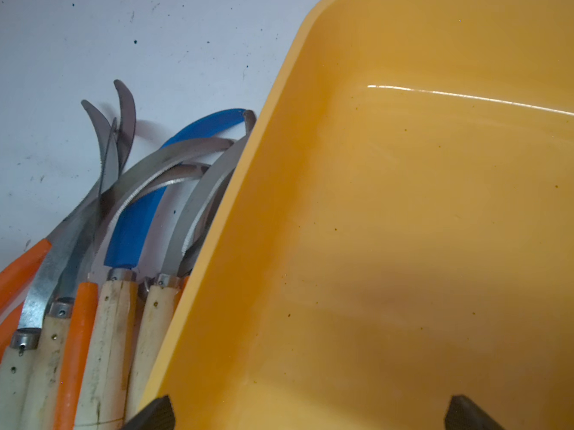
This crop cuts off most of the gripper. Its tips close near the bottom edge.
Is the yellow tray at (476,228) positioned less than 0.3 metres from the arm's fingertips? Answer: yes
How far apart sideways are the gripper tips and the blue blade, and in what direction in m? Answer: left 0.136 metres
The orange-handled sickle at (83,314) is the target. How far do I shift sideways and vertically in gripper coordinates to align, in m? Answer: left 0.150 metres, down 0.030 metres
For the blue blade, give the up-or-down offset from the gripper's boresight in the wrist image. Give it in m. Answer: up 0.002 metres
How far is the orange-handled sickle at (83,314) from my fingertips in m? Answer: ~0.175 metres
